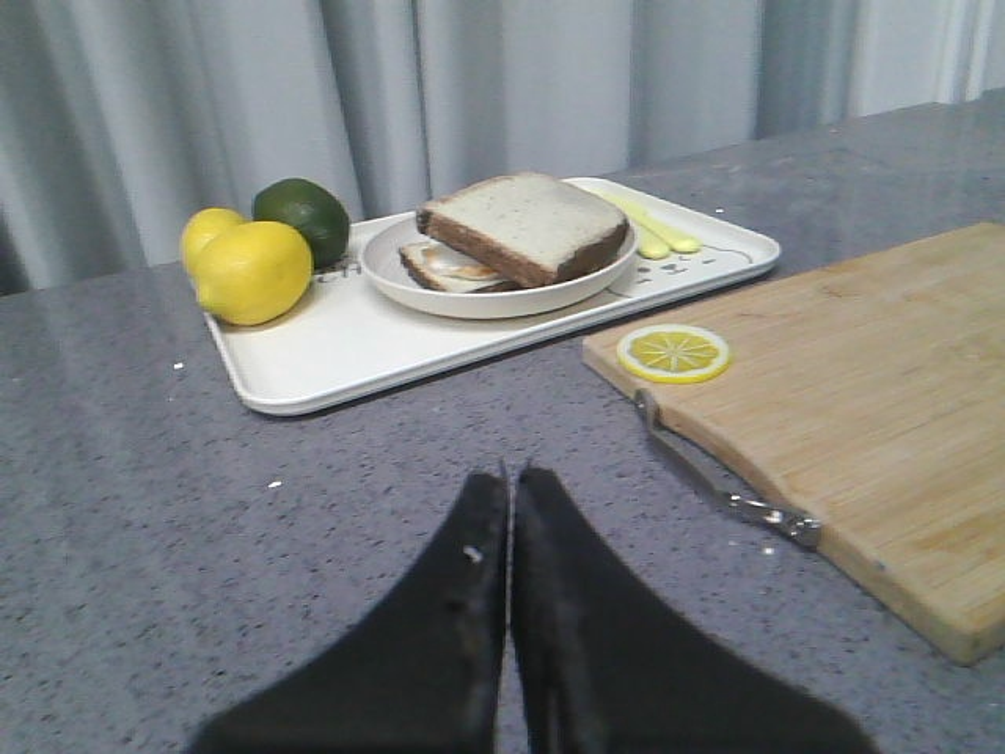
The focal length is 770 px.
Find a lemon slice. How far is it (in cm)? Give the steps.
Position in the image: (676, 352)
Opposite edges: (616, 354), (730, 354)
Span in the image = 730 - 616 = 114 px
True span ≈ 5.9 cm
Distance = focal length × true span / span in the image = 770 × 5.9 / 114 = 39.9 cm
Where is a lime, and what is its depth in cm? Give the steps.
Position in the image: (302, 217)
Opposite edges: (268, 185), (345, 250)
Span in the image = √((345 - 268)² + (250 - 185)²) = 101 px
True span ≈ 7.6 cm
Distance = focal length × true span / span in the image = 770 × 7.6 / 101 = 57.9 cm
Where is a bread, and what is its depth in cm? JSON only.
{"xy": [525, 223], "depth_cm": 51.6}
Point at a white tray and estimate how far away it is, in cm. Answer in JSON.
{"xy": [316, 355], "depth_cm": 47.1}
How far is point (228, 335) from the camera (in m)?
0.50
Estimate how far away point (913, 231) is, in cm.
58.5
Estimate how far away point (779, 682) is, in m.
0.07
